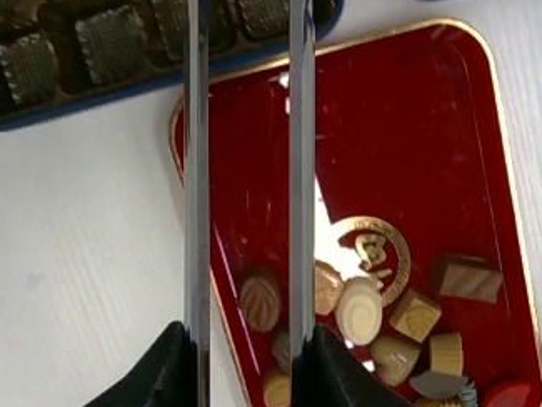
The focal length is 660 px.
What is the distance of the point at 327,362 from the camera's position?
0.12 m

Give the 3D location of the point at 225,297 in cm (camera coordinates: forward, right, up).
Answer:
(35.4, -2.5, -5.1)

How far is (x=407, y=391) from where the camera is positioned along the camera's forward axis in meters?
0.37

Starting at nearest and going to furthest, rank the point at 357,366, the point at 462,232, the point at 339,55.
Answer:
the point at 357,366, the point at 339,55, the point at 462,232

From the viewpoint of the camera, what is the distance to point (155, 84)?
0.987 ft

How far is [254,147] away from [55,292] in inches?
5.49

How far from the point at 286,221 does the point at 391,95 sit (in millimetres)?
87

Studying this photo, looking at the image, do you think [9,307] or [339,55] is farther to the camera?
[9,307]

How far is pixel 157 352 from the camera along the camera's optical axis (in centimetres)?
12.1

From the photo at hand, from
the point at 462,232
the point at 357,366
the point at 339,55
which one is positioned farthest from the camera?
the point at 462,232

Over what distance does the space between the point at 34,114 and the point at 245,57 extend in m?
0.10

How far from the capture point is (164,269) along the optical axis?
367 millimetres

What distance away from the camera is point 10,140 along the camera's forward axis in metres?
0.35

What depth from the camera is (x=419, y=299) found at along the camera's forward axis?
1.172 ft

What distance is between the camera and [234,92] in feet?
1.14

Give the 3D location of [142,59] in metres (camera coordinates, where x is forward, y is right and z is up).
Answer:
(0.323, -0.062, 0.069)

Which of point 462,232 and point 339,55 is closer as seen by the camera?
point 339,55

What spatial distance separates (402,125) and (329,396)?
0.27 meters

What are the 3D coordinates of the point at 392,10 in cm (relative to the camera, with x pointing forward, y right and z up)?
(34.5, 6.2, 9.8)

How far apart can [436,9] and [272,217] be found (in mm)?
137

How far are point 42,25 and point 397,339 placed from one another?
0.810ft

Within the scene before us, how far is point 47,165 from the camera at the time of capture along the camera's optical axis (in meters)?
0.36

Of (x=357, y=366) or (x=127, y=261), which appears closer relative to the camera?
(x=357, y=366)
